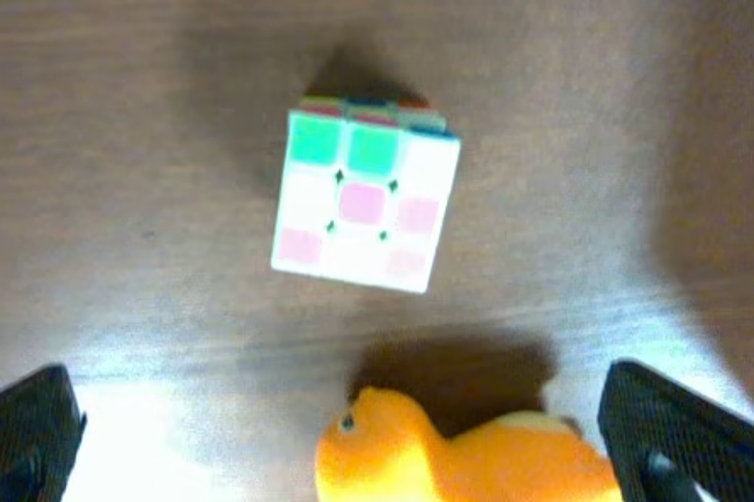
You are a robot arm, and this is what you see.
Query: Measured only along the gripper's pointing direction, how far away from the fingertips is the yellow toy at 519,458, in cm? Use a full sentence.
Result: In the gripper's forward direction, the gap from the tips to the yellow toy at 519,458 measures 9.2 cm.
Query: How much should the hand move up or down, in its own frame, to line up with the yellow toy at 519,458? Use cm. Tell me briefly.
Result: It's 13.3 cm down.
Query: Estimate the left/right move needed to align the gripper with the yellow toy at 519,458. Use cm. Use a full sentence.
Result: The side offset from the fingertips to the yellow toy at 519,458 works out to 7.5 cm to the right.
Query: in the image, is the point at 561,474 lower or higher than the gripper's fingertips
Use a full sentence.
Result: The point at 561,474 is lower in the image.
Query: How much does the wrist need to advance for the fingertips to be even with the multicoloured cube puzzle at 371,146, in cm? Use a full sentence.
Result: To be level with the multicoloured cube puzzle at 371,146, the gripper must still advance 9.9 cm.
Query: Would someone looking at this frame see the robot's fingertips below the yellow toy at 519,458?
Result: No.
